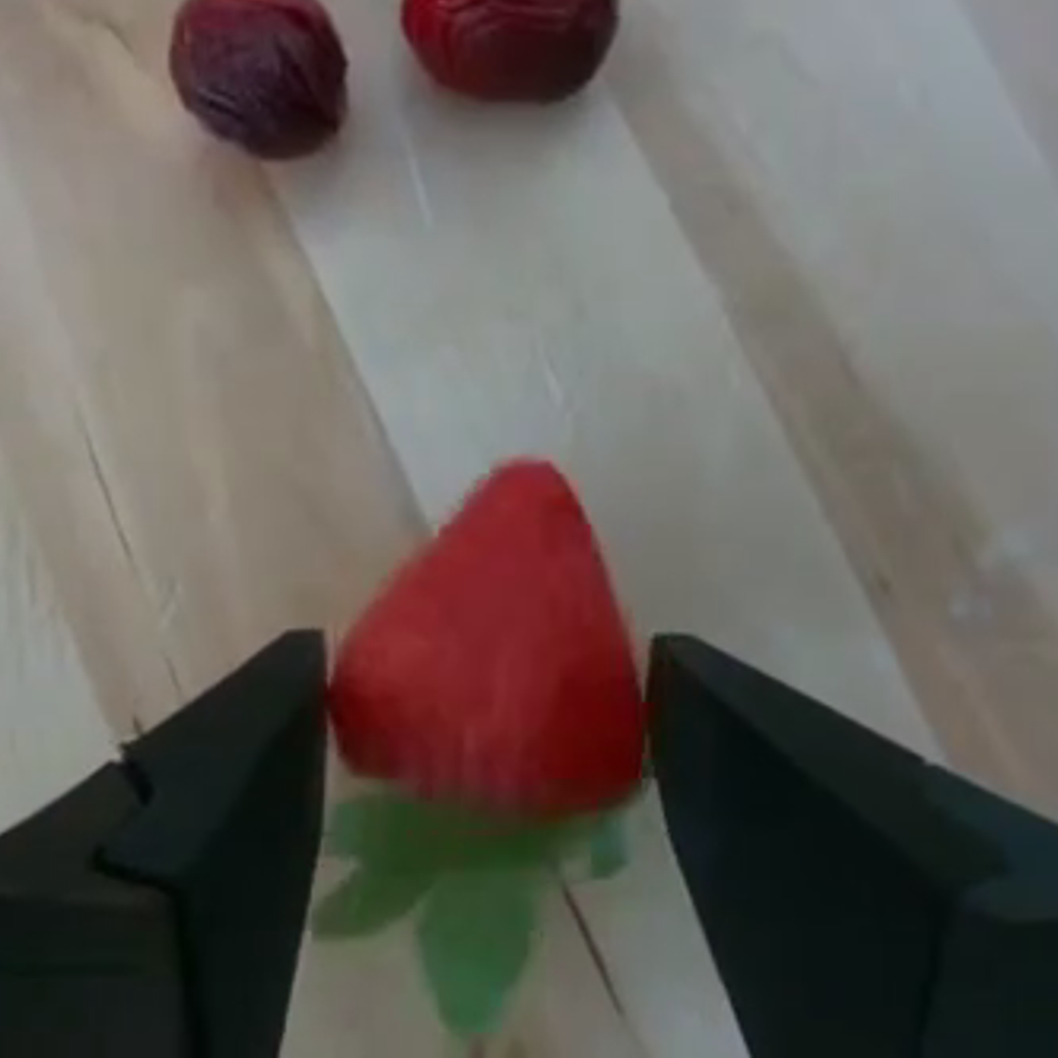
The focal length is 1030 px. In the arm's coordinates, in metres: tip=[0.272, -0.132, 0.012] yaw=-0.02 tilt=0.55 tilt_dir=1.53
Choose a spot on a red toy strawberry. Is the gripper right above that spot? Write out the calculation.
Red toy strawberry: pixel (490, 671)
Where the gripper would land: (491, 675)
Gap right in the picture ≈ -0.001 m
Gap up in the picture ≈ 0.000 m
Picture right, in the arm's axes = (cos(yaw), sin(yaw)) = (cos(-0.02), sin(-0.02)) = (1.000, -0.020)
Picture up, in the arm's axes = (-sin(yaw), cos(yaw)) = (0.020, 1.000)
Move = gap right × picture right + gap up × picture up = -0.001 × (1.000, -0.020) + 0.000 × (0.020, 1.000) = (-0.001, 0.000) m
Goal = tip + move = (0.272, -0.132) + (-0.001, 0.000) = (0.271, -0.132) m
Distance to move = √((-0.001)² + 0.000²) = 0.001 m
Lined up (within 0.02 m)? 0.001 < 0.02, so yes
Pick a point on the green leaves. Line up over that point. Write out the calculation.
Green leaves: pixel (468, 900)
Where the gripper would land: (491, 675)
Gap right in the picture ≈ -0.001 m
Gap up in the picture ≈ -0.025 m
Picture right, in the arm's axes = (cos(yaw), sin(yaw)) = (cos(-0.02), sin(-0.02)) = (1.000, -0.020)
Picture up, in the arm's axes = (-sin(yaw), cos(yaw)) = (0.020, 1.000)
Move = gap right × picture right + gap up × picture up = -0.001 × (1.000, -0.020) + (-0.025) × (0.020, 1.000) = (-0.002, -0.025) m
Goal = tip + move = (0.272, -0.132) + (-0.002, -0.025) = (0.270, -0.157) m
Distance to move = √((-0.002)² + (-0.025)²) = 0.025 m
Lined up before the move (within 0.02 m)? 0.025 ≥ 0.02, so no
